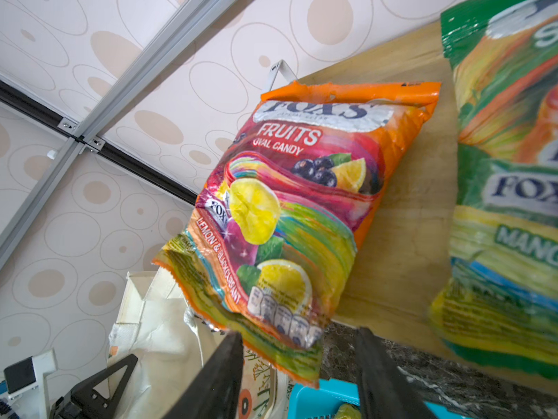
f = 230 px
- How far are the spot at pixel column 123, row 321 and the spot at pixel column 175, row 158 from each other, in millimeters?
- About 413 millimeters.
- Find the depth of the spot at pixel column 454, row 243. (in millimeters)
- About 77 millimeters.
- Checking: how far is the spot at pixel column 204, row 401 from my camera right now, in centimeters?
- About 6.4 centimeters.
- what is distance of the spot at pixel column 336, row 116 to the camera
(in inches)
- About 4.4 inches.
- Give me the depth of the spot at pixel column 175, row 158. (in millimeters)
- About 678 millimeters.
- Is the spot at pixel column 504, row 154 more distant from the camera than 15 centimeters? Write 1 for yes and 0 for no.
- 0
